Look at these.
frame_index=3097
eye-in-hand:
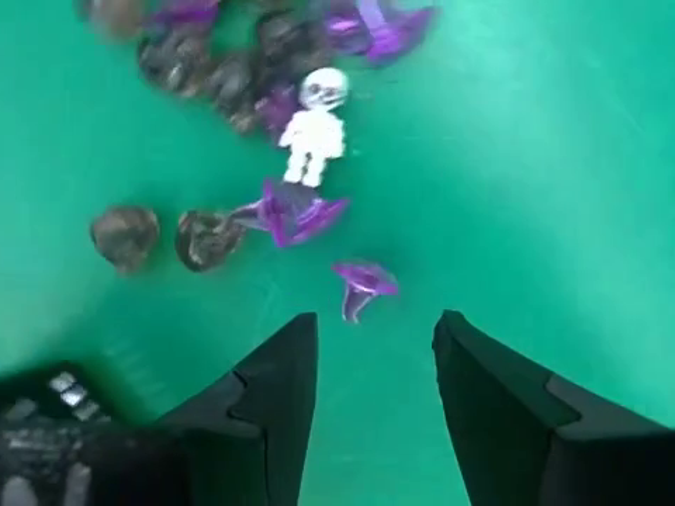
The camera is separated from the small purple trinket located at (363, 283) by 15.5 cm.
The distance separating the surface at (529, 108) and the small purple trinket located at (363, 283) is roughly 7.5 cm.
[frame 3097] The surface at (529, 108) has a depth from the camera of 13.7 cm.
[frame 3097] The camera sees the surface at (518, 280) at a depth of 14.7 cm.
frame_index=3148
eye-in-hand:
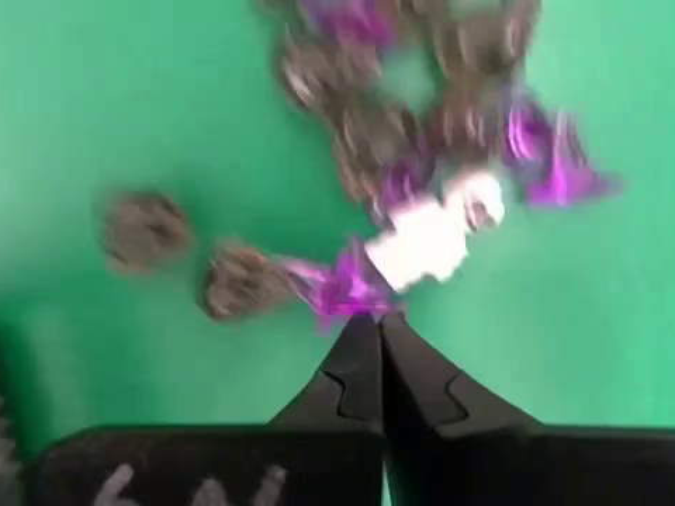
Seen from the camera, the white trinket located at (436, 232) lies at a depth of 11.8 cm.
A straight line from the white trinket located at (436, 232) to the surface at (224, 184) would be 5.8 cm long.
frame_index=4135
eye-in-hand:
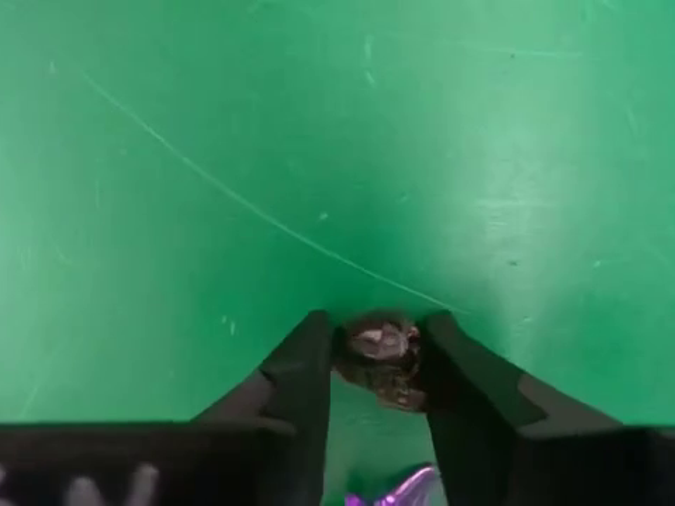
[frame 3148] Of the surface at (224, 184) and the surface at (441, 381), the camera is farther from the surface at (224, 184).
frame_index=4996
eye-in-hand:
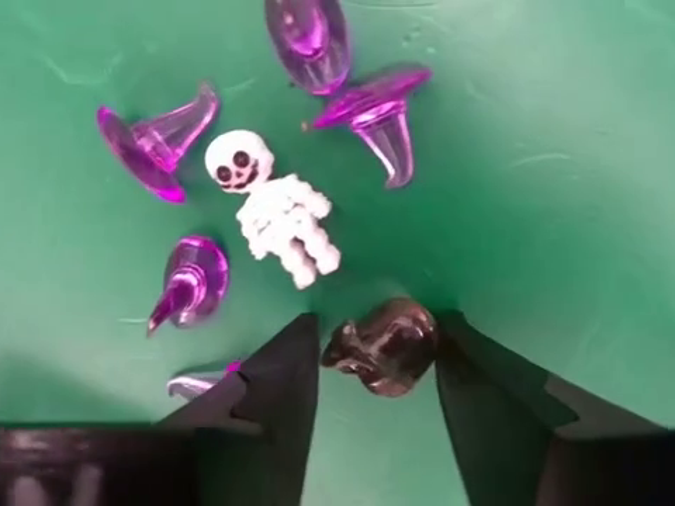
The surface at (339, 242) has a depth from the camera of 10.2 cm.
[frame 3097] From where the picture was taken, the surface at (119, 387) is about 17.8 cm away.
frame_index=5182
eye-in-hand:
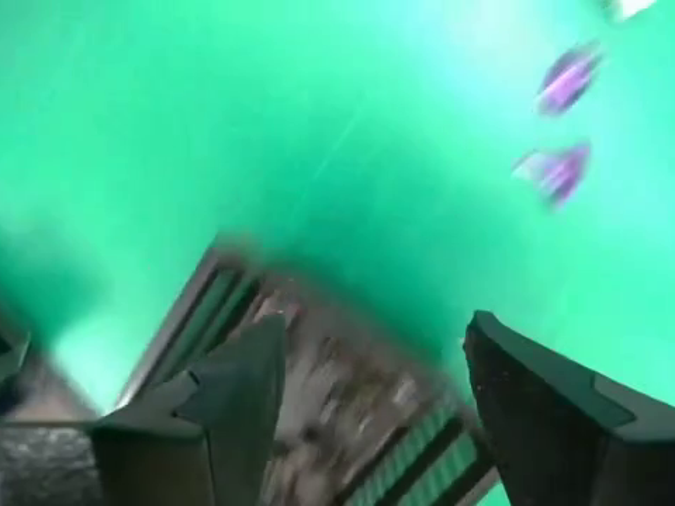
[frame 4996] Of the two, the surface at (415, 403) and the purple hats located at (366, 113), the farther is the surface at (415, 403).
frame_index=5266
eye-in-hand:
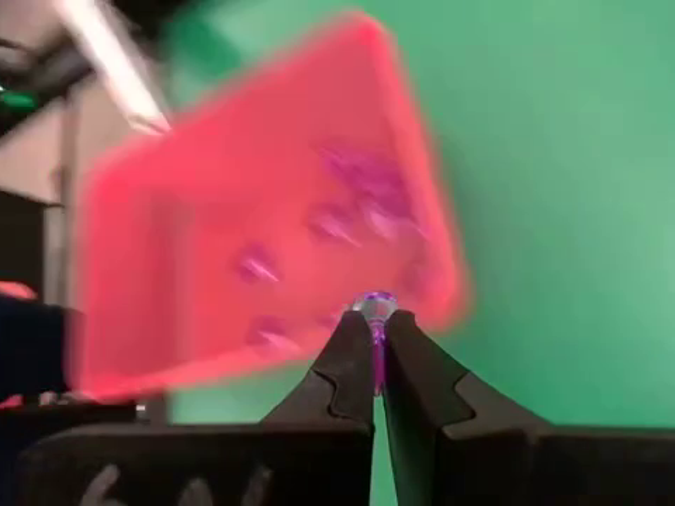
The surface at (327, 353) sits 8.2 cm from the camera.
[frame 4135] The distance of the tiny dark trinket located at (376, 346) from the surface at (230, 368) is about 3.6 cm.
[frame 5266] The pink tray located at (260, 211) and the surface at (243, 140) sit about 4.7 cm from each other.
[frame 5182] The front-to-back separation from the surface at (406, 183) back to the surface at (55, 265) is 2.6 cm.
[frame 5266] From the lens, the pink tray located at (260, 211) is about 28.1 cm away.
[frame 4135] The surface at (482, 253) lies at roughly 10.3 cm from the camera.
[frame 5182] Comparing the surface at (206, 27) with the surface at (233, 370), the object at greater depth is the surface at (206, 27).
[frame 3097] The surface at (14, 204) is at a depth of 17.0 cm.
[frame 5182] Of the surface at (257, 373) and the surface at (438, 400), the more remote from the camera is the surface at (438, 400).
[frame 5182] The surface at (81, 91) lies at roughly 18.2 cm from the camera.
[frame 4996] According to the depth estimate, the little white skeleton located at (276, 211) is 9.5 cm from the camera.
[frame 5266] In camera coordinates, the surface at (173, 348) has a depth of 26.8 cm.
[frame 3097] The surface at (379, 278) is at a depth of 15.4 cm.
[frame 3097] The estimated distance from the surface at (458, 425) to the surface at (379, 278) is 7.1 cm.
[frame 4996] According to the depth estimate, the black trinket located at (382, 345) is 9.5 cm from the camera.
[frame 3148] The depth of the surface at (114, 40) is 11.8 cm.
